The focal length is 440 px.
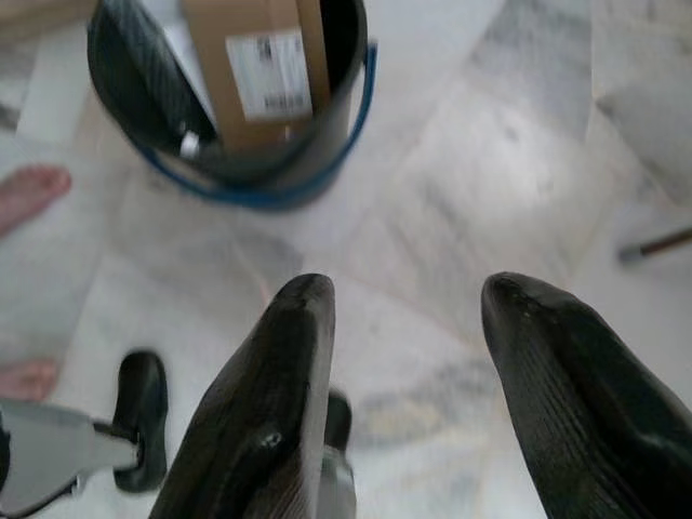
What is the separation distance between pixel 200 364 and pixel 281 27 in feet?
1.558

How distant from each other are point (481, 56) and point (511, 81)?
0.205 ft

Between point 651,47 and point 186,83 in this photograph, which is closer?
point 186,83

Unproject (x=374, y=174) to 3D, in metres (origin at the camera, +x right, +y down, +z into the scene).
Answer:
(0.041, -0.123, 0.673)

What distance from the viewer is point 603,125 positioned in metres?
0.670

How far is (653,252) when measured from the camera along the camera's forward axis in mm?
635

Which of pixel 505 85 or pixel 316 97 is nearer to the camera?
pixel 316 97

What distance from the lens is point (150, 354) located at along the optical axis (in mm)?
637

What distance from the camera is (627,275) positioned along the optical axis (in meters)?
0.638

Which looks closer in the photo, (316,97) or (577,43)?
(316,97)

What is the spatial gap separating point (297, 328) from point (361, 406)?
600 mm

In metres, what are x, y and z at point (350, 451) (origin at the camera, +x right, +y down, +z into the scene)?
(0.004, 0.281, 0.623)

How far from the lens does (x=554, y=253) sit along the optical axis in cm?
64.7

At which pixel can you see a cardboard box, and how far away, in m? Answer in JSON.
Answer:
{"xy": [261, 71], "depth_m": 0.496}

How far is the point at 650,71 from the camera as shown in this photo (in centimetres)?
67.6

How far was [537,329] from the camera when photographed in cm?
7.2

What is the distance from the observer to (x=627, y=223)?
0.648 meters

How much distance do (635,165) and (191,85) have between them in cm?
63.8
